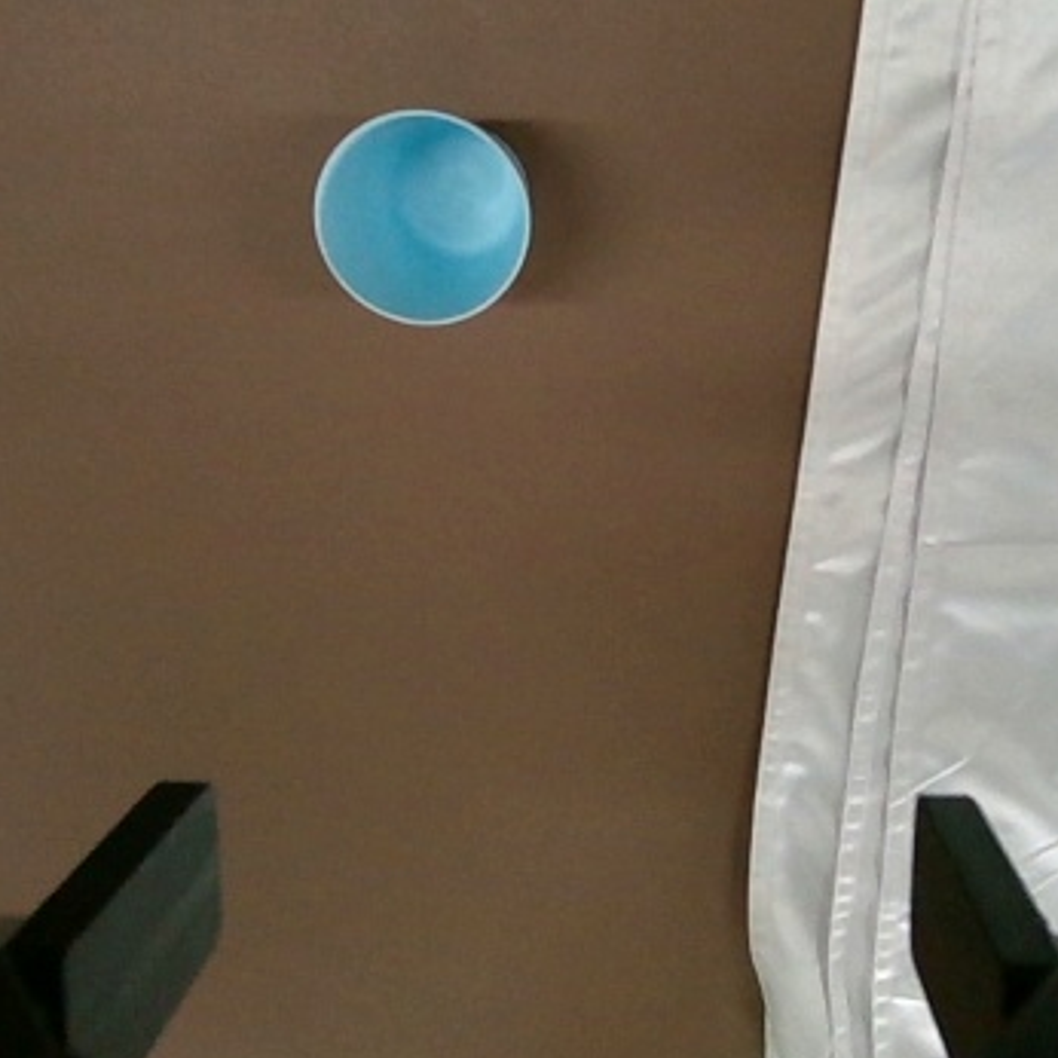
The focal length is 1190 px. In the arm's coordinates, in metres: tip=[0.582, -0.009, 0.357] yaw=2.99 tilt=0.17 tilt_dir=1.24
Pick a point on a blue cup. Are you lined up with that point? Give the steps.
Blue cup: pixel (420, 203)
Where the gripper would land: (643, 336)
Error right in the image ≈ -0.091 m
Error up in the image ≈ 0.060 m
Image right, in the arm's axes = (cos(yaw), sin(yaw)) = (cos(2.99), sin(2.99)) = (-0.989, 0.151)
Image up, in the arm's axes = (-sin(yaw), cos(yaw)) = (-0.151, -0.989)
Move = error right × image right + error up × image up = -0.091 × (-0.989, 0.151) + 0.060 × (-0.151, -0.989) = (0.081, -0.073) m
Target = tip + move = (0.582, -0.009) + (0.081, -0.073) = (0.663, -0.082) m
Length of the move = √(0.081² + (-0.073)²) = 0.109 m
Lined up (within 0.02 m)? 0.109 ≥ 0.02, so no
